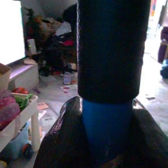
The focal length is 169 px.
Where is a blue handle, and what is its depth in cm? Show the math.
Location: (107, 128)
Endpoints: (85, 131), (127, 134)
Apparent size = sqrt((127 - 85)^2 + (134 - 131)^2) = 42 px
Actual size ≈ 1.6 cm
Depth = focal length * actual size / apparent size = 169 * 1.6 / 42 = 6.4 cm
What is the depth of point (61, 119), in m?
0.068
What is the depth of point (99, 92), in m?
0.059
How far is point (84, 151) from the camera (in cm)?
6.5
